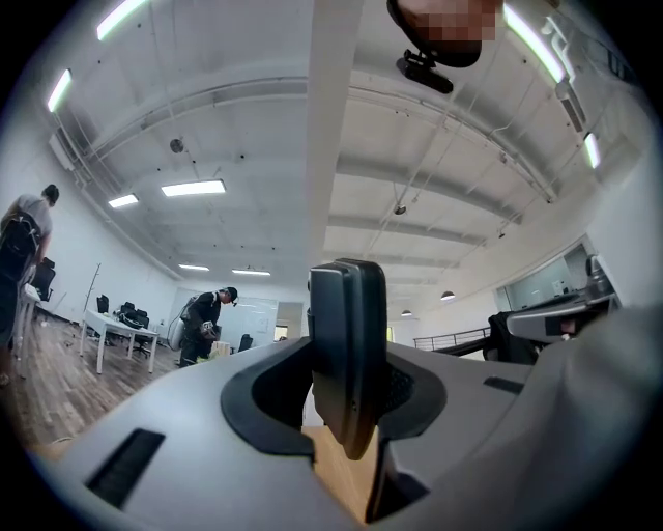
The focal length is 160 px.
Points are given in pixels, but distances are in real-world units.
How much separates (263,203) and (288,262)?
2.992 m

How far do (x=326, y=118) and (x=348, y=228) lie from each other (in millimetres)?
3548

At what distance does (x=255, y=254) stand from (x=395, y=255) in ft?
17.131

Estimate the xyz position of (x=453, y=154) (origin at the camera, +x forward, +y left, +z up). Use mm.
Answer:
(2071, -2209, 1995)

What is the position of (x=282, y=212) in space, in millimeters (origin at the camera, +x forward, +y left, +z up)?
(3714, 1224, 1291)

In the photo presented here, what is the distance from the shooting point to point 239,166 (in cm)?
249.9

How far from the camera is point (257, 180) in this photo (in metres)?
2.852

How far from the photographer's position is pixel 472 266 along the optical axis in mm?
5159

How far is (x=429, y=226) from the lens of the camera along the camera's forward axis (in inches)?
160.77

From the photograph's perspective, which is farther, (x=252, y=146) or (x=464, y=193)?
(x=464, y=193)

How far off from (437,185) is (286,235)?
4119 mm

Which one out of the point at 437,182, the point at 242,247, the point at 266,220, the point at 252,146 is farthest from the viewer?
the point at 242,247

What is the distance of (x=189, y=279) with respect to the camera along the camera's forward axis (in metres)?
5.408

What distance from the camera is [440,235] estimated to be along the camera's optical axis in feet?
13.923

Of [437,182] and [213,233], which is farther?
[213,233]

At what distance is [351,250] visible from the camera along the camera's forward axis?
527.1 centimetres

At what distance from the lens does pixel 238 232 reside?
4379 mm
